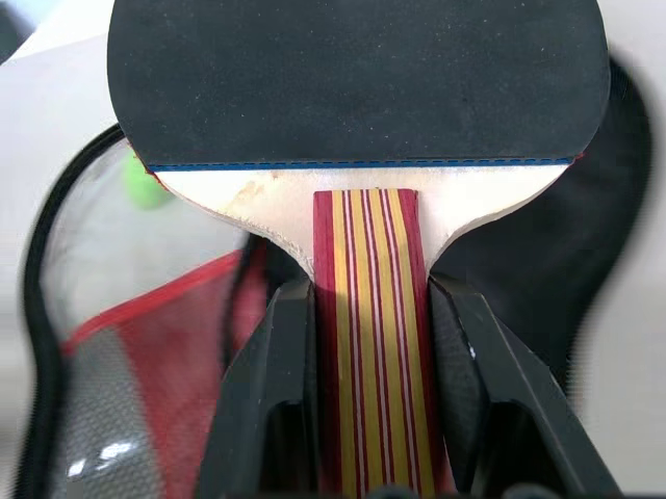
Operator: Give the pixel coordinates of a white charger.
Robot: Not in frame
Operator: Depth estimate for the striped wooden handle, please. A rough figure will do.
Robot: 8 centimeters
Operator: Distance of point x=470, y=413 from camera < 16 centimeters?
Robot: Yes
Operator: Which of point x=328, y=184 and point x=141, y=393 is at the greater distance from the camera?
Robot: Point x=141, y=393
